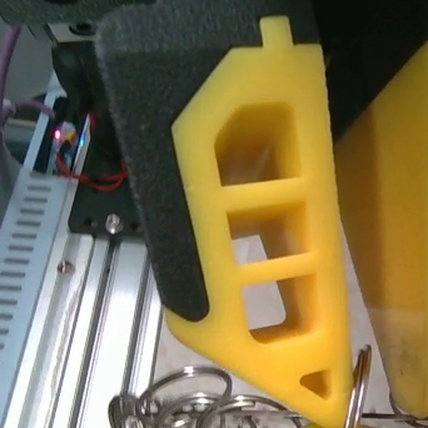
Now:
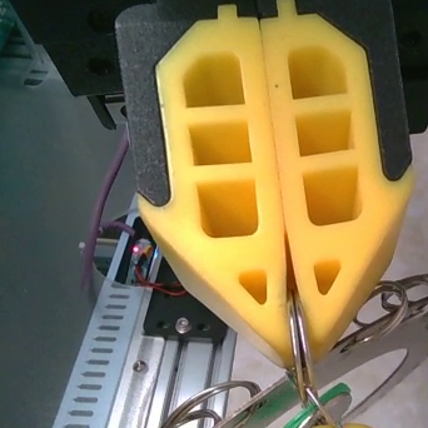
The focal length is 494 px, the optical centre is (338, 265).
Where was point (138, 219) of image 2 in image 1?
[60, 100]
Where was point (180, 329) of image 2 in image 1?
[111, 228]
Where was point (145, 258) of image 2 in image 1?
[69, 145]
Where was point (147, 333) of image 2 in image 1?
[72, 231]
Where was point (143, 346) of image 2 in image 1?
[68, 245]
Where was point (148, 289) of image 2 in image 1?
[73, 182]
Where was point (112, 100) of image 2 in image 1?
moved
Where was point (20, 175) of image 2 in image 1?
out of view
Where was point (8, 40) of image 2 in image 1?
out of view
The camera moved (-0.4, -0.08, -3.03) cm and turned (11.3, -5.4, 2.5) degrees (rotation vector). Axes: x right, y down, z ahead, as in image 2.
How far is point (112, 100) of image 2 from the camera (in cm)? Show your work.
Match in image 1: it moved, so can't triangulate
Depth: about 13.9 cm
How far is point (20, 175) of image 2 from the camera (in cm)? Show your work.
Match in image 1: out of view, so can't triangulate
Depth: about 52.0 cm
